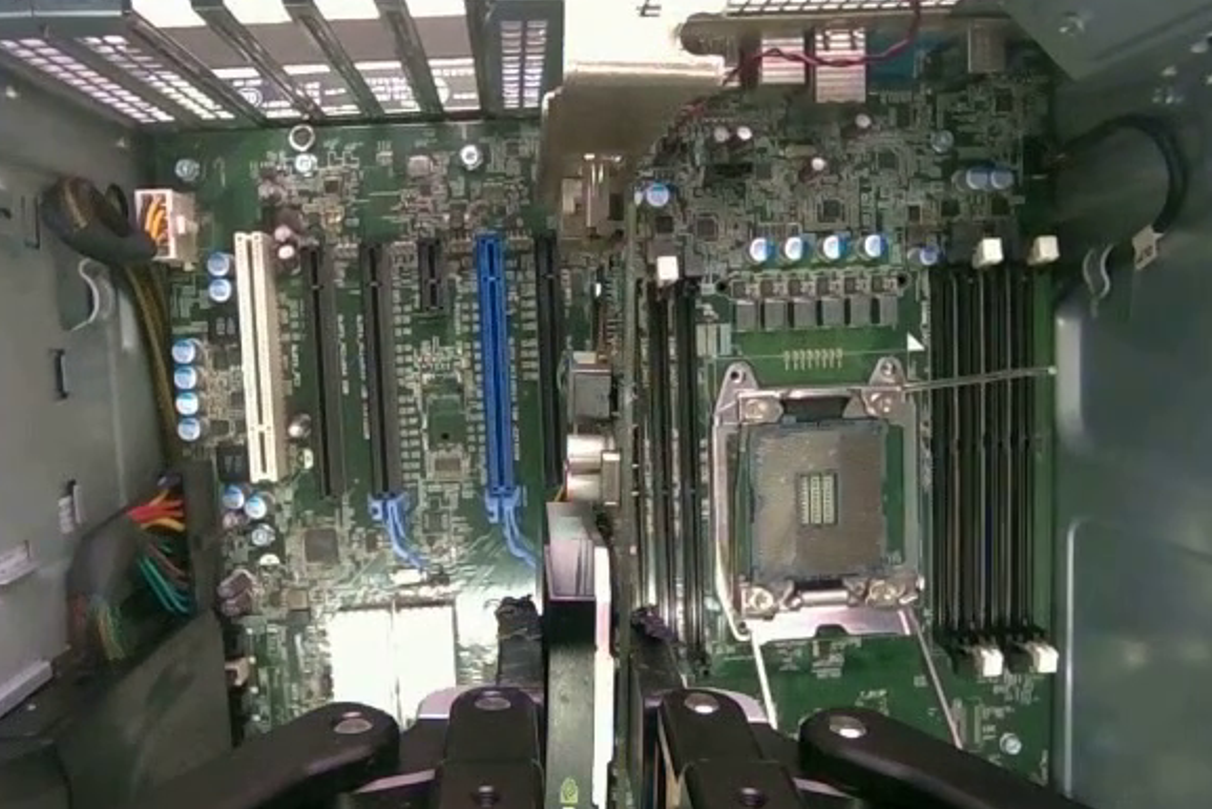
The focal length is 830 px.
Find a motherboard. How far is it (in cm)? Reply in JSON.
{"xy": [803, 324], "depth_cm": 29.4}
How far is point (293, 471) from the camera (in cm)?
29.6
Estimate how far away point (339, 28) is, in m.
0.203
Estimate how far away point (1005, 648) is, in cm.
29.9
